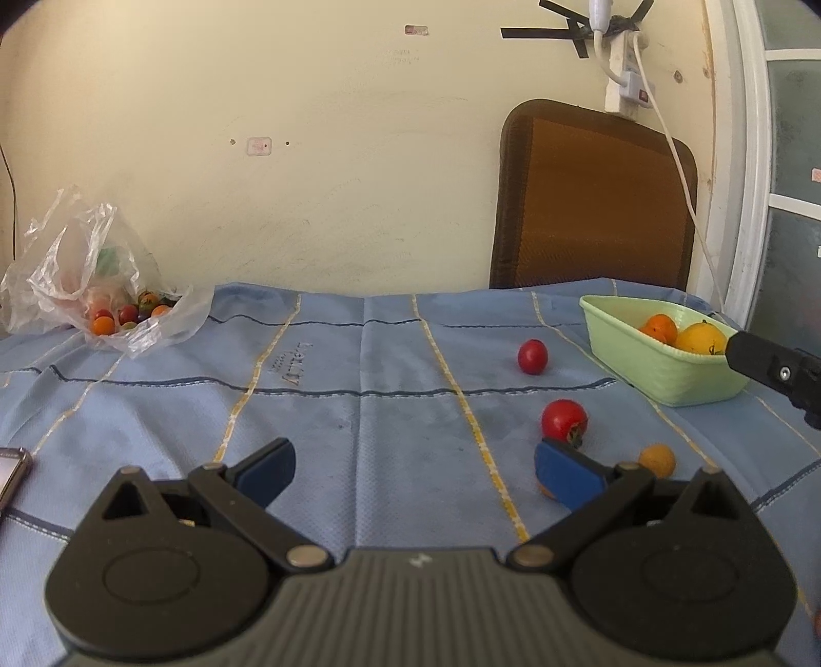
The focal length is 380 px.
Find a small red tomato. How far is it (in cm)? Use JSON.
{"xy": [532, 356], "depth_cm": 31.3}
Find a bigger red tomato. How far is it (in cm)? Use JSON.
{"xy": [563, 420], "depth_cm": 21.8}
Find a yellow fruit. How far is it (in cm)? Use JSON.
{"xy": [700, 336], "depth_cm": 28.8}
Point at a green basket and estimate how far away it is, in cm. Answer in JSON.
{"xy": [662, 377], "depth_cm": 26.2}
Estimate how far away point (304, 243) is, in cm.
48.2
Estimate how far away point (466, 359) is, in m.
0.341
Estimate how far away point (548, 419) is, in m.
0.223
